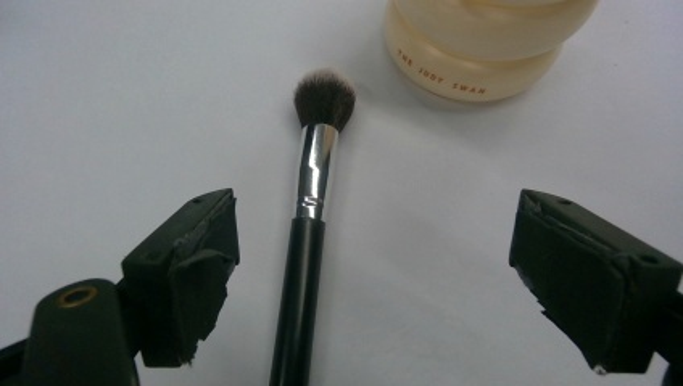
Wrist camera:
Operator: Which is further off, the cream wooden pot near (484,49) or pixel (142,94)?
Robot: Pixel (142,94) is farther.
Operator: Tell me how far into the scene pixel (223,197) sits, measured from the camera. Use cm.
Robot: Its depth is about 9.4 cm.
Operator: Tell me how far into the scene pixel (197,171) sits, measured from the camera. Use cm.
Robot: Somewhere near 19.7 cm.
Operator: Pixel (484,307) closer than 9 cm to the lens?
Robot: No
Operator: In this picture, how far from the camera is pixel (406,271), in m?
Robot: Close to 0.173 m.
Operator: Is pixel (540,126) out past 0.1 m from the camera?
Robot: Yes
